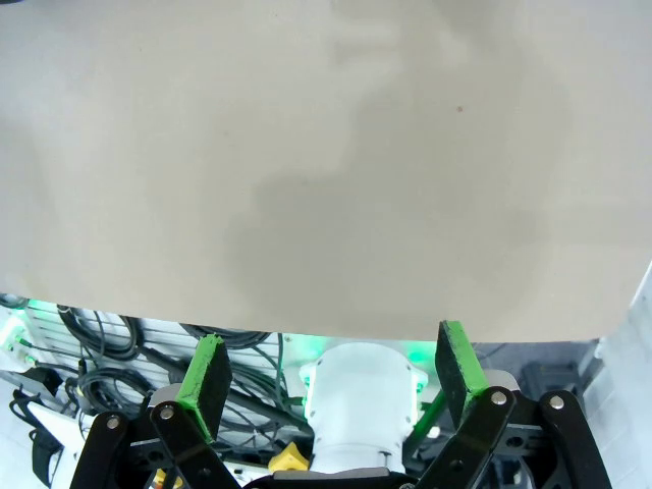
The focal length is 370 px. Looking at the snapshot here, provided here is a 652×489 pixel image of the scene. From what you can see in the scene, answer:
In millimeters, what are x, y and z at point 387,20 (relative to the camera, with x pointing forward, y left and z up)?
(162, -31, 121)

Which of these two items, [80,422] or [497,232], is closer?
[497,232]

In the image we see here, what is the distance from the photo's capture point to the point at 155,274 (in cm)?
28.2

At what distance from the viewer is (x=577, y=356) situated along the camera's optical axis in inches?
58.71

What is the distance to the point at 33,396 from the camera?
31.60 inches

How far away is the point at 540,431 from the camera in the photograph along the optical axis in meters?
0.081

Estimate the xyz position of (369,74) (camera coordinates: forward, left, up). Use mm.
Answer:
(181, -23, 96)

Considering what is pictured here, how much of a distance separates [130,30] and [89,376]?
702 millimetres

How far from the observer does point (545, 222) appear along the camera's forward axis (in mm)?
213

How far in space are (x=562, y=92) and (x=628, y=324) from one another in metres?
1.537

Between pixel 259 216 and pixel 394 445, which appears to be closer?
pixel 259 216

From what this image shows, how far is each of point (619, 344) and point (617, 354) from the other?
0.156 feet

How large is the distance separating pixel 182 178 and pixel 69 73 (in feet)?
0.392

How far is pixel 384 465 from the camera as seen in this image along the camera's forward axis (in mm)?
360

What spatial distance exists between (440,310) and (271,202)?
14.5cm

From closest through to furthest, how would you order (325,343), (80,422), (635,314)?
(325,343)
(80,422)
(635,314)

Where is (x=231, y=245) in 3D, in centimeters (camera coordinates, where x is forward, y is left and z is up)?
(25.5, 6.7, 0.7)

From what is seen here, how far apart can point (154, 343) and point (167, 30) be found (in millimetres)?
530

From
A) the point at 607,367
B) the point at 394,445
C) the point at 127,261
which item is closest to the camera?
the point at 127,261

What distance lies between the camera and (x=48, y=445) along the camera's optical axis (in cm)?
186.2

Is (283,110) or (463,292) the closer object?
(283,110)

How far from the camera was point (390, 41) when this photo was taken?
168mm

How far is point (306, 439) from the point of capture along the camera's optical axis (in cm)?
66.6
